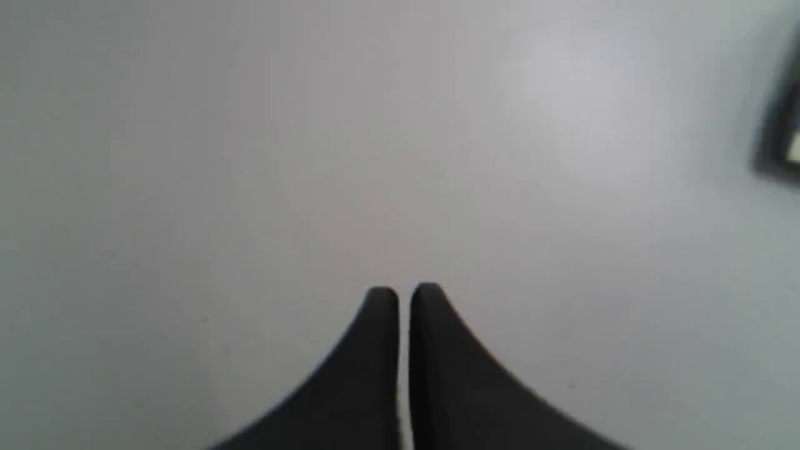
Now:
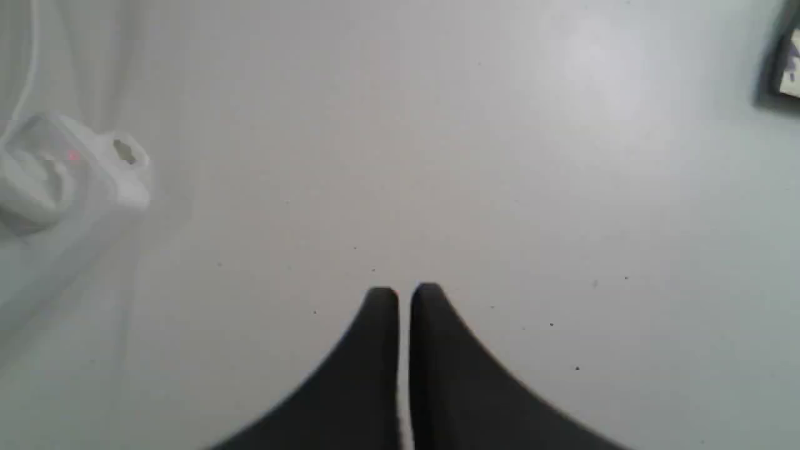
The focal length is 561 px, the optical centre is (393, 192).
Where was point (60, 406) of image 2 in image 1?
out of view
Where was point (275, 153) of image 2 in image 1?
[102, 180]
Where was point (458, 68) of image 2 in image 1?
[367, 82]
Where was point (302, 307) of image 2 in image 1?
[118, 399]
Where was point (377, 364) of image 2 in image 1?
on the gripper
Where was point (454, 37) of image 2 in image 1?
[366, 38]
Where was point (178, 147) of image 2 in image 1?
out of view
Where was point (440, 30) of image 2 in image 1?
[348, 27]
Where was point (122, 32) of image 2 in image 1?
out of view
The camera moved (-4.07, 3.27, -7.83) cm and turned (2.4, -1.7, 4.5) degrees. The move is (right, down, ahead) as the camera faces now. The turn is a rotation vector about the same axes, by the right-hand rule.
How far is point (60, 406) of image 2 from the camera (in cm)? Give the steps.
Same point in image 1: out of view, so can't triangulate
Depth by eye ≈ 27.5 cm
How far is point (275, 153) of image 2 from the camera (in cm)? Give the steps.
Same point in image 1: (102, 180)
Lens distortion: small
Without the rotation = (102, 180) rotated by (-2.4, 1.7, -4.5) degrees = (123, 225)
Shift in x = 123 − 275 = -152 px
Pixels from centre = 123 − 393 = -270 px
Depth = (focal length × move right − pixels from centre × move ahead) / shift = (561 × (-4.07) − (-270) × (-7.83)) / (-152) = (-2283.27 − 2114.1) / (-152) = -4397.37 / (-152) = 28.9 cm
